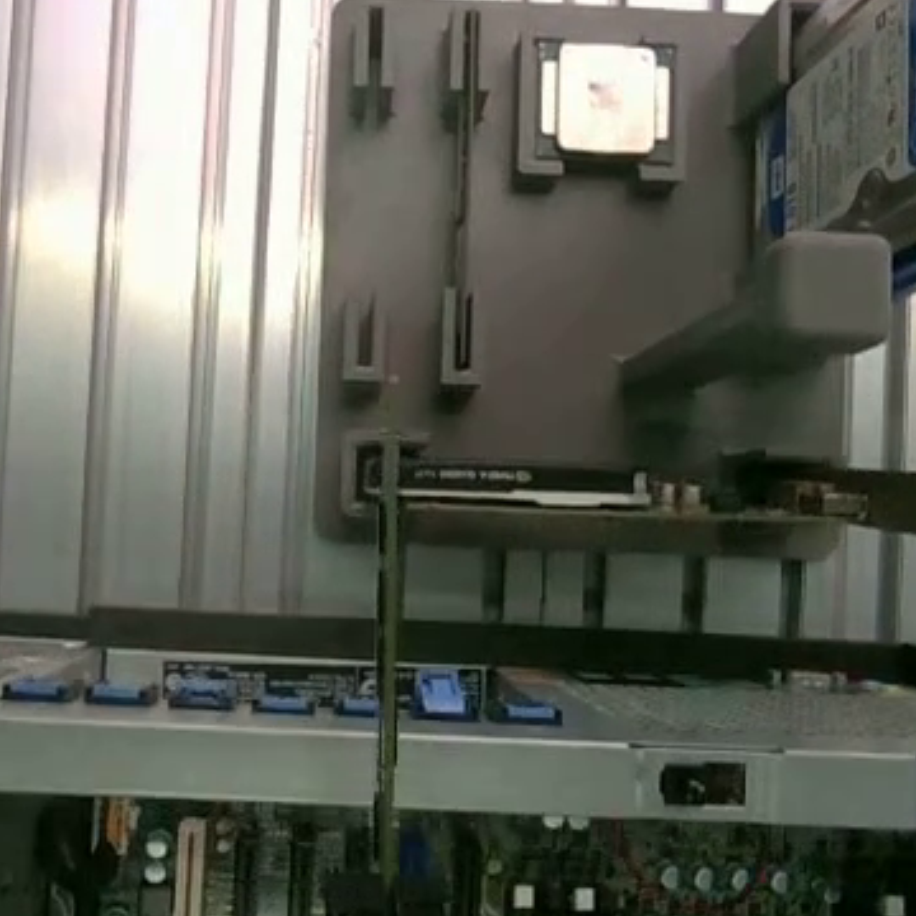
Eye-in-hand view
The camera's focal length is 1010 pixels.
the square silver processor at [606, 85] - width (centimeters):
3.9
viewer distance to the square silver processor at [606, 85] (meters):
0.381
